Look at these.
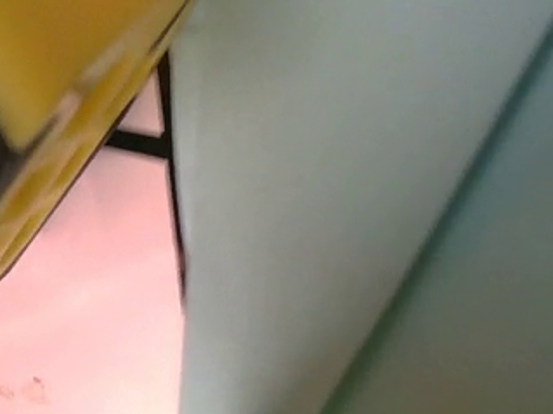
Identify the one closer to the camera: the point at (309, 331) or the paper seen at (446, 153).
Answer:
paper seen at (446, 153)
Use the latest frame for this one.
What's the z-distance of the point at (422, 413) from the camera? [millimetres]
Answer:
80
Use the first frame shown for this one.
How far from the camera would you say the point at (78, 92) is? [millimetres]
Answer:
55
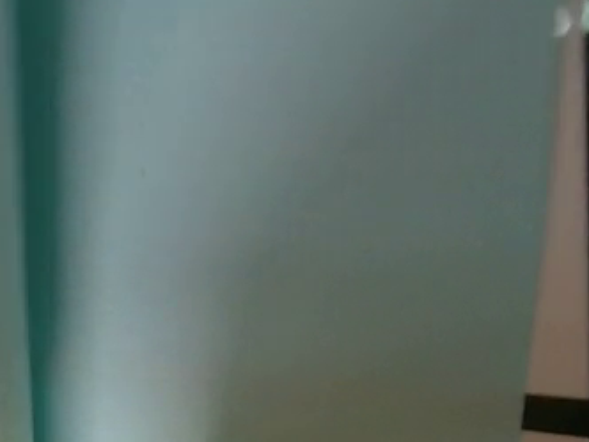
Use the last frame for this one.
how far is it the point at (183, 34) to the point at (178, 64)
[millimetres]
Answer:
3
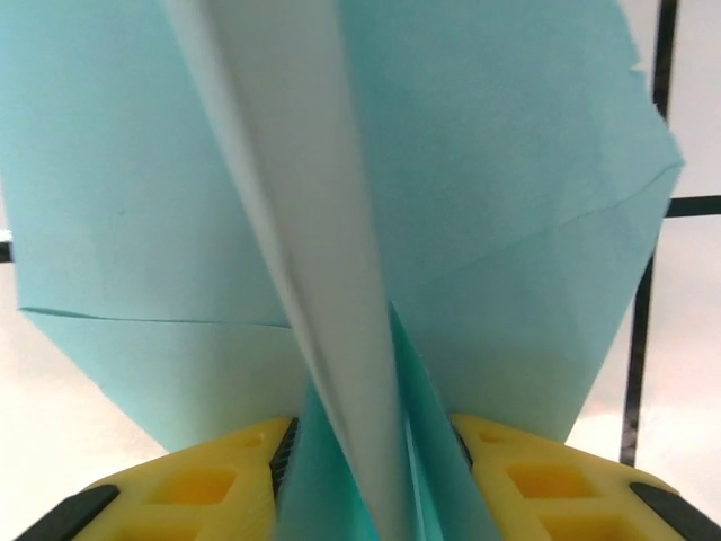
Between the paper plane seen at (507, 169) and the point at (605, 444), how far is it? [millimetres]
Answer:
70
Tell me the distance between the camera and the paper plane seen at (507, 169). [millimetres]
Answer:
84
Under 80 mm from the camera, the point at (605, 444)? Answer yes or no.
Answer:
No
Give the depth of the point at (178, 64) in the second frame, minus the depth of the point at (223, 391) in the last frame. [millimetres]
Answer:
-23
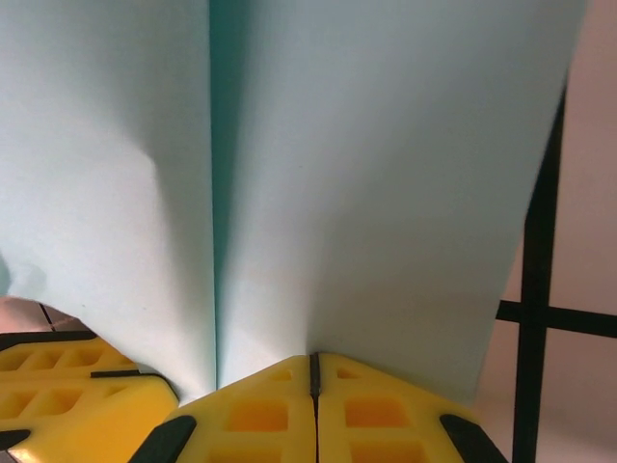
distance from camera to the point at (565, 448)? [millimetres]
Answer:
69
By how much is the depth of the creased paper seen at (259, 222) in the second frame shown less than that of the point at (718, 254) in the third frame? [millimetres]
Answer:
25
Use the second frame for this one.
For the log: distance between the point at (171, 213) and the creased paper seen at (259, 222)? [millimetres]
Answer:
11
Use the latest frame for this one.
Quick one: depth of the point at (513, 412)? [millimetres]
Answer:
74
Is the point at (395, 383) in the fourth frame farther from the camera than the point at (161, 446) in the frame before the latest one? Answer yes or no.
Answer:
No
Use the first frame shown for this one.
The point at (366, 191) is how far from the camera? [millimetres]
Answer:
76
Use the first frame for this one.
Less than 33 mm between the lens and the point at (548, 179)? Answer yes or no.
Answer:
No
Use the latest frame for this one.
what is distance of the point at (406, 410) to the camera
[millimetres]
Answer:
66
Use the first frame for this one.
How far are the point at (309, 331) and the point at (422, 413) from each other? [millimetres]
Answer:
18
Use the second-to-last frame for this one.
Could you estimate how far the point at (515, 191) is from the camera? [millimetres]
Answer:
85
